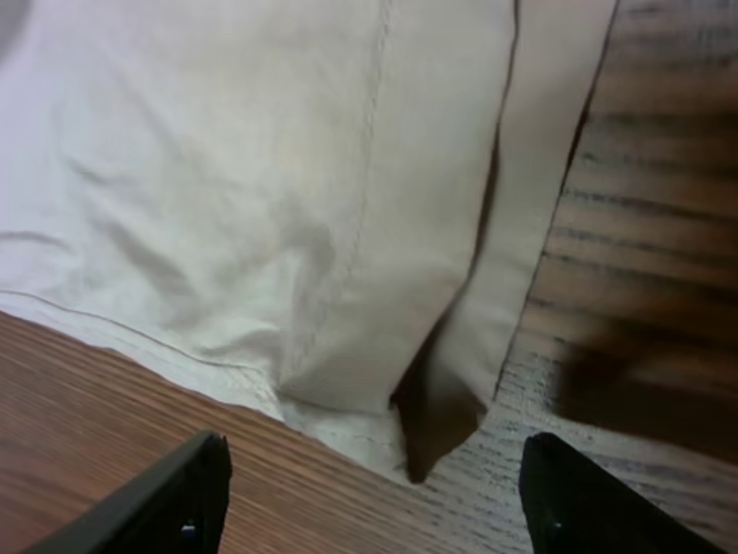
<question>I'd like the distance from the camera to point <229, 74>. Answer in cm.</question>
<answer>12.0 cm.</answer>
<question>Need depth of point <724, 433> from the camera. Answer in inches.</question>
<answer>3.6 in.</answer>
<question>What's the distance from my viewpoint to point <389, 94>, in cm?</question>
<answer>10.3 cm.</answer>
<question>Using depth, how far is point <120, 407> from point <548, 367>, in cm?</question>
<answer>16.0 cm.</answer>
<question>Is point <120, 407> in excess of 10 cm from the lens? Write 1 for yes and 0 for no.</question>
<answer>1</answer>
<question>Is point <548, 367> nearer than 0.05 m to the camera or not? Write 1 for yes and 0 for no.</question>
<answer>0</answer>
